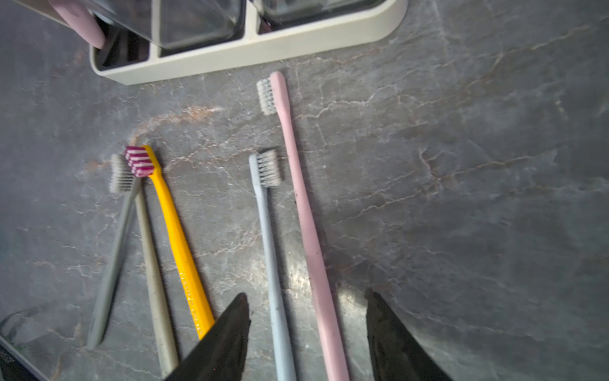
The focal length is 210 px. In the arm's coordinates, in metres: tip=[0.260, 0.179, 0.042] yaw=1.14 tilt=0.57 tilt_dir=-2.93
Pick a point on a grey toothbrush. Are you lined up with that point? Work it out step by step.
Grey toothbrush: pixel (115, 244)
Where the gripper would land: (322, 284)
Error right in the image ~ -0.183 m
Error up in the image ~ 0.001 m
Image right, in the arm's axes = (cos(yaw), sin(yaw)) = (cos(1.14), sin(1.14)) = (0.418, 0.909)
Image up, in the arm's axes = (-sin(yaw), cos(yaw)) = (-0.909, 0.418)
Move = error right * image right + error up * image up = -0.183 * (0.418, 0.909) + 0.001 * (-0.909, 0.418) = (-0.077, -0.166) m
New position = tip + move = (0.260, 0.179) + (-0.077, -0.166) = (0.183, 0.013) m
Distance to move = sqrt((-0.077)**2 + (-0.166)**2) = 0.183 m
Lined up (within 0.02 m)? 0.183 >= 0.02, so no
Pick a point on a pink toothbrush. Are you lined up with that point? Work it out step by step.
Pink toothbrush: pixel (308, 211)
Where the gripper would land: (322, 284)
Error right in the image ~ -0.009 m
Error up in the image ~ 0.037 m
Image right, in the arm's axes = (cos(yaw), sin(yaw)) = (cos(1.14), sin(1.14)) = (0.418, 0.909)
Image up, in the arm's axes = (-sin(yaw), cos(yaw)) = (-0.909, 0.418)
Move = error right * image right + error up * image up = -0.009 * (0.418, 0.909) + 0.037 * (-0.909, 0.418) = (-0.037, 0.007) m
New position = tip + move = (0.260, 0.179) + (-0.037, 0.007) = (0.223, 0.186) m
Distance to move = sqrt((-0.037)**2 + 0.007**2) = 0.038 m
Lined up (within 0.02 m)? 0.038 >= 0.02, so no
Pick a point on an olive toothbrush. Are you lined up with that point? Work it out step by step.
Olive toothbrush: pixel (149, 251)
Where the gripper would land: (322, 284)
Error right in the image ~ -0.145 m
Error up in the image ~ -0.002 m
Image right, in the arm's axes = (cos(yaw), sin(yaw)) = (cos(1.14), sin(1.14)) = (0.418, 0.909)
Image up, in the arm's axes = (-sin(yaw), cos(yaw)) = (-0.909, 0.418)
Move = error right * image right + error up * image up = -0.145 * (0.418, 0.909) + (-0.002) * (-0.909, 0.418) = (-0.059, -0.133) m
New position = tip + move = (0.260, 0.179) + (-0.059, -0.133) = (0.201, 0.046) m
Distance to move = sqrt((-0.059)**2 + (-0.133)**2) = 0.145 m
Lined up (within 0.02 m)? 0.145 >= 0.02, so no
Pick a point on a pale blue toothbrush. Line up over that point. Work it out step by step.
Pale blue toothbrush: pixel (268, 237)
Where the gripper would land: (322, 284)
Error right in the image ~ -0.036 m
Error up in the image ~ 0.020 m
Image right, in the arm's axes = (cos(yaw), sin(yaw)) = (cos(1.14), sin(1.14)) = (0.418, 0.909)
Image up, in the arm's axes = (-sin(yaw), cos(yaw)) = (-0.909, 0.418)
Move = error right * image right + error up * image up = -0.036 * (0.418, 0.909) + 0.020 * (-0.909, 0.418) = (-0.033, -0.024) m
New position = tip + move = (0.260, 0.179) + (-0.033, -0.024) = (0.227, 0.155) m
Distance to move = sqrt((-0.033)**2 + (-0.024)**2) = 0.041 m
Lined up already (within 0.02 m)? 0.041 >= 0.02, so no
